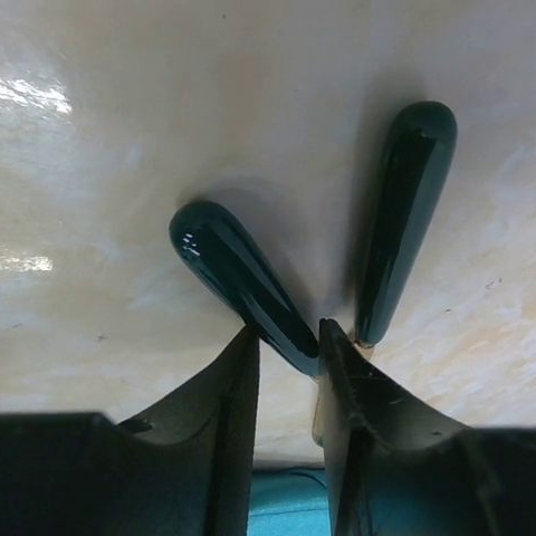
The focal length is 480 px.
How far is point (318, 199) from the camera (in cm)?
11.4
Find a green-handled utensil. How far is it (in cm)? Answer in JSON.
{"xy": [219, 251], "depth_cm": 11.1}
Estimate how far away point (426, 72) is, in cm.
9.5
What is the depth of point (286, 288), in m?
0.137
